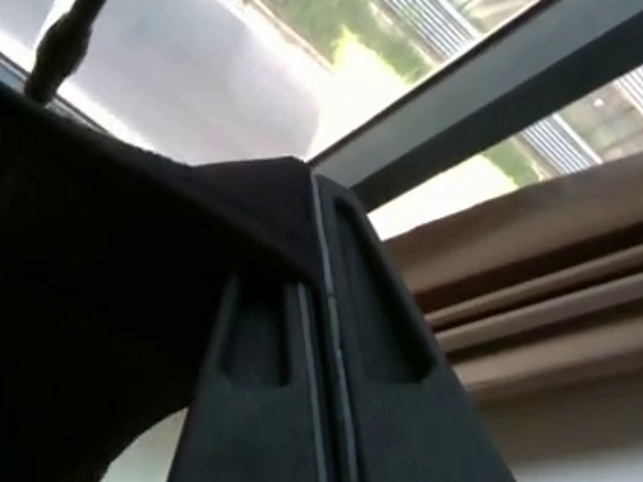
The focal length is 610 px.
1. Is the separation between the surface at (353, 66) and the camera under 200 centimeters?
yep
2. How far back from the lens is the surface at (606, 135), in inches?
37.4 inches
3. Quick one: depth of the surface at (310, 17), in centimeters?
103.5 centimeters
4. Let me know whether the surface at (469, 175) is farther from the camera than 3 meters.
nope
